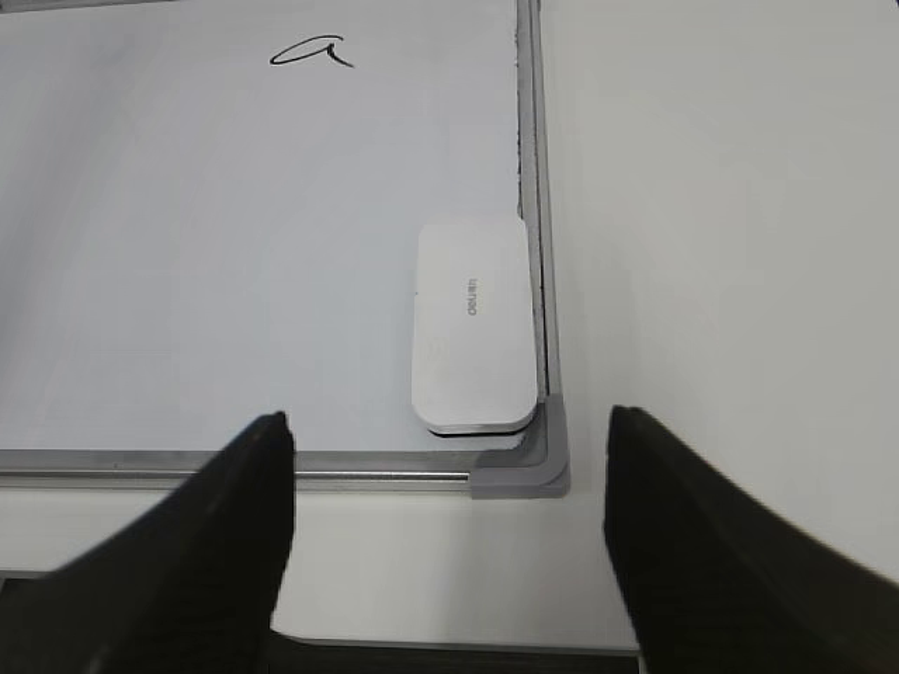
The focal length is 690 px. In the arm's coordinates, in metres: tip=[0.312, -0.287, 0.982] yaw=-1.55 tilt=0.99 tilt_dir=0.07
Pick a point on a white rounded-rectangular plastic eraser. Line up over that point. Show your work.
White rounded-rectangular plastic eraser: pixel (475, 323)
Going straight down, the gripper lands at: (474, 632)
Error right in the picture ≈ 0.007 m
Error up in the picture ≈ 0.143 m
Picture right, in the arm's axes = (cos(yaw), sin(yaw)) = (cos(-1.55), sin(-1.55)) = (0.021, -1.000)
Picture up, in the arm's axes = (-sin(yaw), cos(yaw)) = (1.000, 0.021)
Move = error right × picture right + error up × picture up = 0.007 × (0.021, -1.000) + 0.143 × (1.000, 0.021) = (0.143, -0.004) m
Goal = tip + move = (0.312, -0.287) + (0.143, -0.004) = (0.455, -0.291) m
Length of the move = √(0.143² + (-0.004)²) = 0.143 m
Lined up before moving (within 0.02 m)? 0.143 ≥ 0.02, so no
